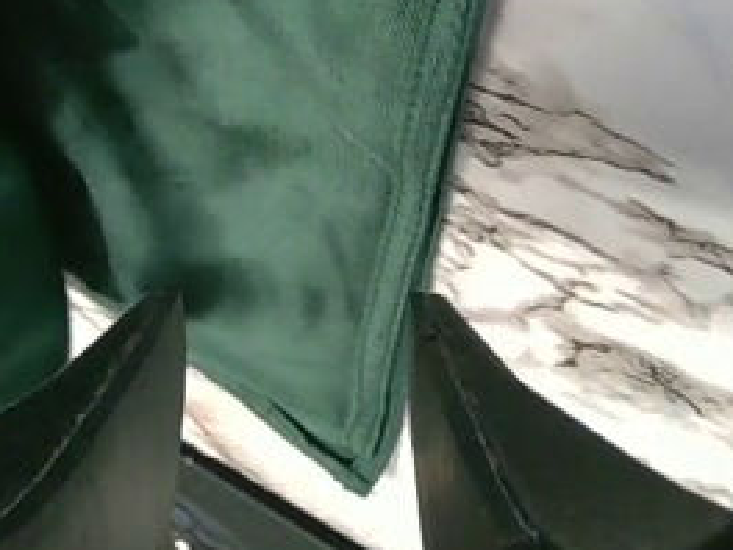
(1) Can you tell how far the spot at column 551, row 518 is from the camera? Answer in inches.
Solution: 3.0 inches
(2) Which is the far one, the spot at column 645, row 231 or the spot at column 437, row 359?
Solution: The spot at column 645, row 231
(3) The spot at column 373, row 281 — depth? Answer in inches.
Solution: 8.3 inches
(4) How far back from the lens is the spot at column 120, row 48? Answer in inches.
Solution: 7.9 inches
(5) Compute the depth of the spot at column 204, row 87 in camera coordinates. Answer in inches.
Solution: 7.7 inches
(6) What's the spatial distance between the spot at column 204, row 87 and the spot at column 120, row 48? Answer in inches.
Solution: 0.8 inches
